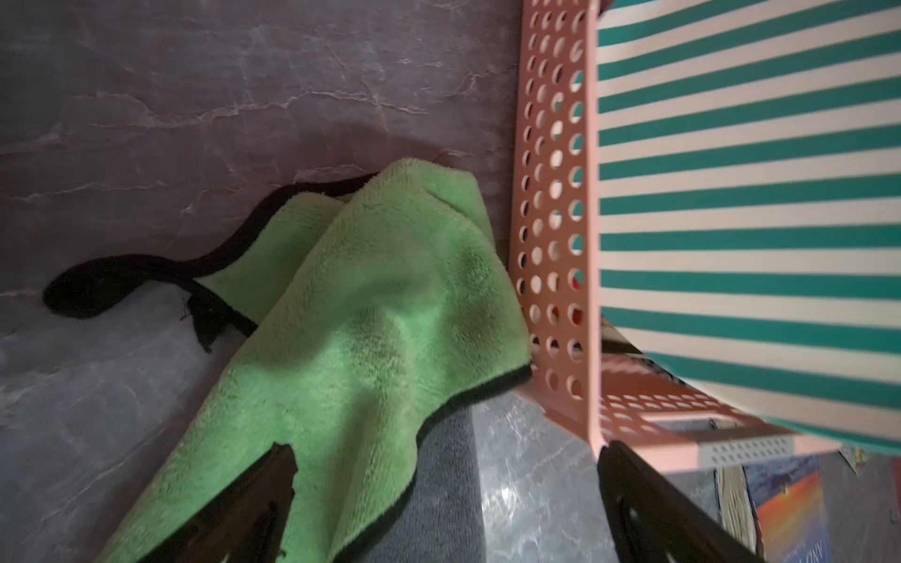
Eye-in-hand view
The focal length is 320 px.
Counting only the direction the gripper points, the green cloth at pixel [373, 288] is ahead of the jaw tips by 0.07 meters.
The TCP, moving up or down in the tool frame to center on the green cloth, needs to go 0.02 meters up.
Laterally, the green cloth lies away from the gripper tips by 0.03 meters to the left.
